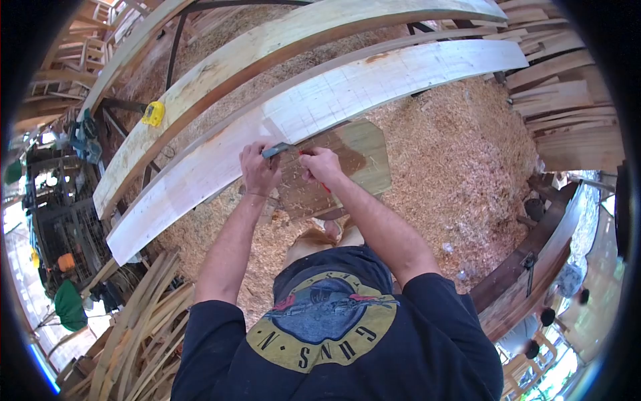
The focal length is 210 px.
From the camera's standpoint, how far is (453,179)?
119.9 cm

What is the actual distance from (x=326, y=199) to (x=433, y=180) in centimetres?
93.4

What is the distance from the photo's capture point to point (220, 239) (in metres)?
0.371

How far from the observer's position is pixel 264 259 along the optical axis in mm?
1484

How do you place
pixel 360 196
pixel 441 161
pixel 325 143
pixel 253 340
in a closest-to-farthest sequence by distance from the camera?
pixel 253 340 < pixel 360 196 < pixel 325 143 < pixel 441 161

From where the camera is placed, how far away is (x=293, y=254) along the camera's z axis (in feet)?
2.273

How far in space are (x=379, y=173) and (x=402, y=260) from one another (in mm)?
422

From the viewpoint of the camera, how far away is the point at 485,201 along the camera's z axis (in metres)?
1.104

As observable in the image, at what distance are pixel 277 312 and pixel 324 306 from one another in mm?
73

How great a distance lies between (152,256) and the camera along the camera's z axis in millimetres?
1505

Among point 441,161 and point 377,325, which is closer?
point 377,325

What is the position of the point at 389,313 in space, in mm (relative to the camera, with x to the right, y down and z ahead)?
(102, 142, 250)

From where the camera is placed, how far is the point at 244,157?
17.81 inches

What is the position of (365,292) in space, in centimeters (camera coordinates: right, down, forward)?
(8.8, 14.4, 34.1)

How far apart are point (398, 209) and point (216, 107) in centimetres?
143.9

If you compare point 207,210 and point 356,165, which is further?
point 207,210

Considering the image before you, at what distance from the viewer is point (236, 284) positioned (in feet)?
1.157

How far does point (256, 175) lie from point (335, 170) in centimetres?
17.7

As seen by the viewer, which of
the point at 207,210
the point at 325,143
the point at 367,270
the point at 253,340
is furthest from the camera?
the point at 207,210

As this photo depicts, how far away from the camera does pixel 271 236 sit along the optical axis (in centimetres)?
145.0

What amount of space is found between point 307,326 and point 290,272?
1.137 feet

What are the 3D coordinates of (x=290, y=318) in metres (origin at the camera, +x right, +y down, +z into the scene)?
(-0.038, 0.155, 0.268)
